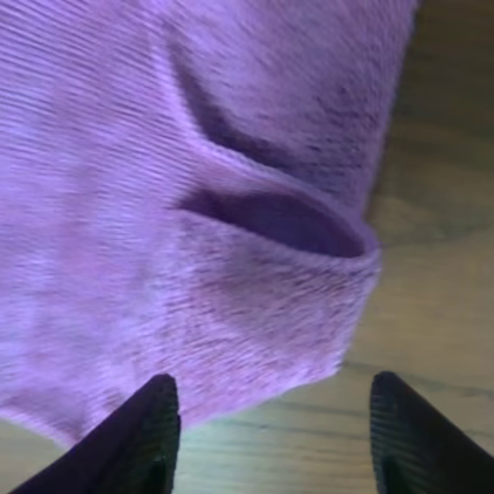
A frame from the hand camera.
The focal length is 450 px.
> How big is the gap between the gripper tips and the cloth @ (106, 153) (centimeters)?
8.9 cm.
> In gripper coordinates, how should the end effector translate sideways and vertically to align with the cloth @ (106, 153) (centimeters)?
Left: 5.0 cm; up: 4.1 cm.
